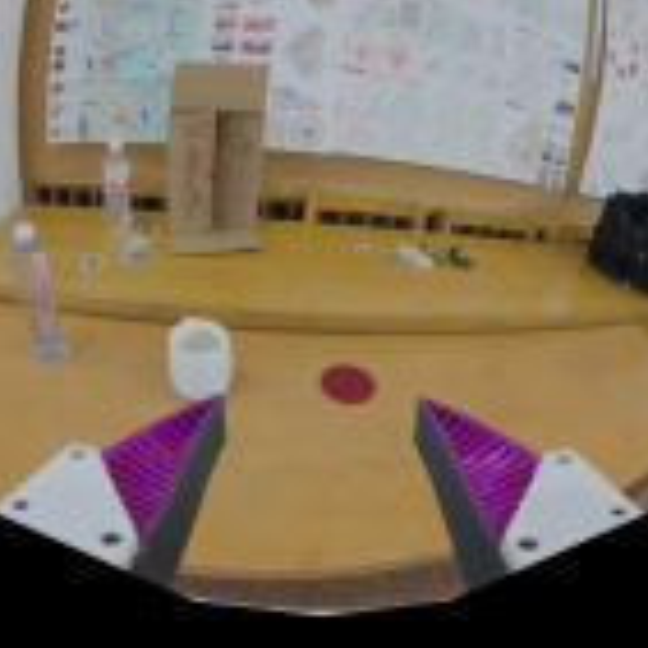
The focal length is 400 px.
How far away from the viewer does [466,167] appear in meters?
1.085

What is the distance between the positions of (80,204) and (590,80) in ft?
5.663

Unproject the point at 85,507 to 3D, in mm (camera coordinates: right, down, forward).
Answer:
(-57, 48, 77)

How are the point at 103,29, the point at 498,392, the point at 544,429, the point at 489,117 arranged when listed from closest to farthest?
the point at 544,429, the point at 498,392, the point at 103,29, the point at 489,117

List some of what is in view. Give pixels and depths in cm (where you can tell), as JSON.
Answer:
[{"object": "red disc", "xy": [346, 388], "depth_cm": 64.3}, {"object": "cardboard box", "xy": [218, 158], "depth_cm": 85.2}, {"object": "small white cup", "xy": [199, 356]}, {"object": "wooden table", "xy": [360, 498], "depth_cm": 47.8}, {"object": "clear water bottle", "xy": [43, 296]}]

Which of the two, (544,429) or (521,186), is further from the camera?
(521,186)

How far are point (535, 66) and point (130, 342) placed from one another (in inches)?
50.98

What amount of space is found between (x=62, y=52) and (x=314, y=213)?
89.8 centimetres

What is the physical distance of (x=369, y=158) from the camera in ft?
3.448

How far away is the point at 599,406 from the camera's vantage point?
636 mm

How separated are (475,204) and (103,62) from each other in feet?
3.918

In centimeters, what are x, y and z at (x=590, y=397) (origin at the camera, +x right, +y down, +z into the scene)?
(52.2, 17.1, 65.9)

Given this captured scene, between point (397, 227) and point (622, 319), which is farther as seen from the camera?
point (397, 227)

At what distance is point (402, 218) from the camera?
1.165 m

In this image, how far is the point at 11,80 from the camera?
0.677 meters

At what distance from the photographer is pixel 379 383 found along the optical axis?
2.174ft

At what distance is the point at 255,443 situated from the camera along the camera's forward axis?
0.528 m

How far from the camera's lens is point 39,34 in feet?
2.225
